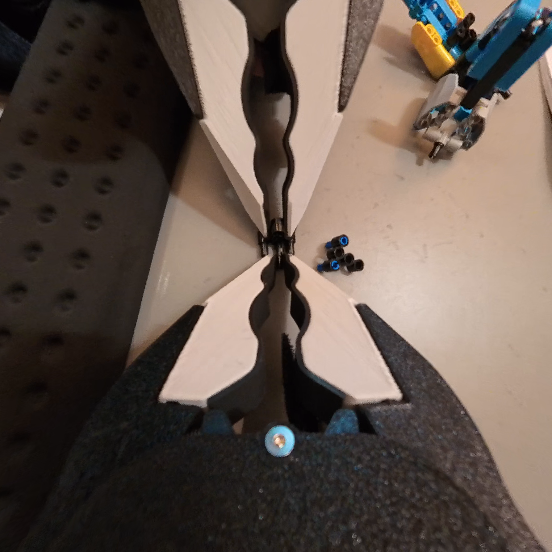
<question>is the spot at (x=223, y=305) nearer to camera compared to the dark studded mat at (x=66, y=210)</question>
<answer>yes</answer>
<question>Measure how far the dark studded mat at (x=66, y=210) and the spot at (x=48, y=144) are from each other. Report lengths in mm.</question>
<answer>43 millimeters</answer>
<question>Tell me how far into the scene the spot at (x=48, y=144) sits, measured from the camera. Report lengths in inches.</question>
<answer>5.7 inches</answer>
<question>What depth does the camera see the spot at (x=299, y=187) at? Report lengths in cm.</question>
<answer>12.8 centimeters</answer>
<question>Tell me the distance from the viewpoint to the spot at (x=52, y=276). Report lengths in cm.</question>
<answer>12.9 centimeters</answer>
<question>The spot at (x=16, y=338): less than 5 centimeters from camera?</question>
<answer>no</answer>
